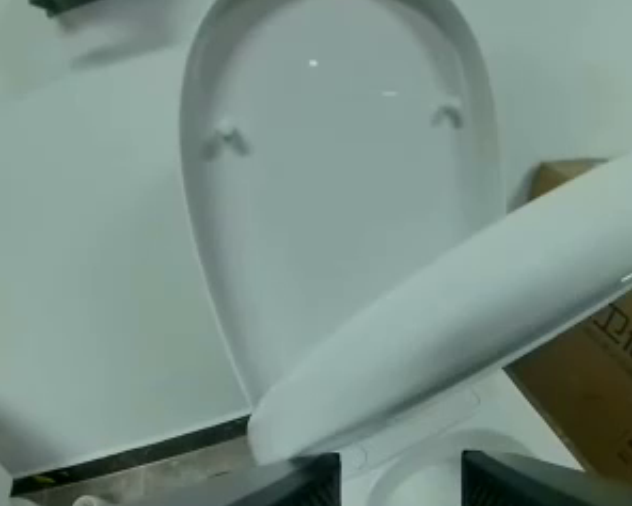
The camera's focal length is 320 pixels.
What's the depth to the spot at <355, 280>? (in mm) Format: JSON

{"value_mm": 411}

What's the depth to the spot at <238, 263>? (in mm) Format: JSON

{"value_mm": 362}

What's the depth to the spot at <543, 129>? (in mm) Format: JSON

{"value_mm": 615}

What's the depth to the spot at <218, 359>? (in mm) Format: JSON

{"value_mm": 739}

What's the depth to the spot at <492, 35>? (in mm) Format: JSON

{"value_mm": 501}

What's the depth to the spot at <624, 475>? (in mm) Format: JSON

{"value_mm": 441}

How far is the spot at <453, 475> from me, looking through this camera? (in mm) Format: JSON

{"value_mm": 455}

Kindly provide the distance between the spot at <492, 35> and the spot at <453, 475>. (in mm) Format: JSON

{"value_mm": 828}

